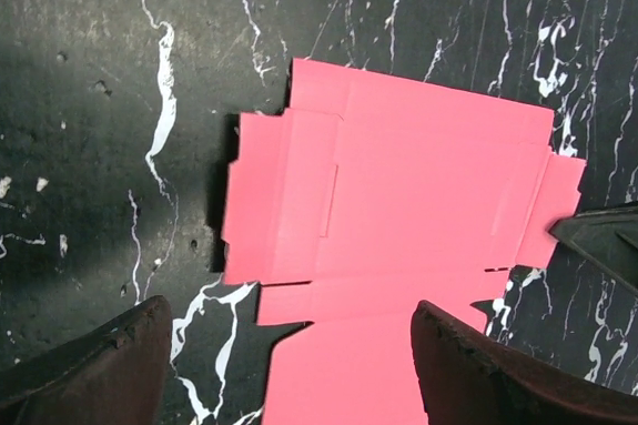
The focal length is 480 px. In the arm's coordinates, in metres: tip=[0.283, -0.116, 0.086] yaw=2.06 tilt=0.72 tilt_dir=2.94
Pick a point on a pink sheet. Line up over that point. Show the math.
Pink sheet: pixel (401, 190)
Where the gripper would land: (210, 235)
Gap right in the image ≈ 0.102 m
Gap up in the image ≈ 0.009 m
Image right, in the arm's axes = (cos(yaw), sin(yaw)) = (cos(2.06), sin(2.06)) = (-0.470, 0.883)
Image up, in the arm's axes = (-sin(yaw), cos(yaw)) = (-0.883, -0.470)
Move = gap right * image right + gap up * image up = 0.102 * (-0.470, 0.883) + 0.009 * (-0.883, -0.470) = (-0.056, 0.086) m
New position = tip + move = (0.283, -0.116) + (-0.056, 0.086) = (0.227, -0.030) m
Distance to move = sqrt((-0.056)^2 + 0.086^2) = 0.103 m
Already lined up (within 0.02 m)? 0.103 >= 0.02, so no
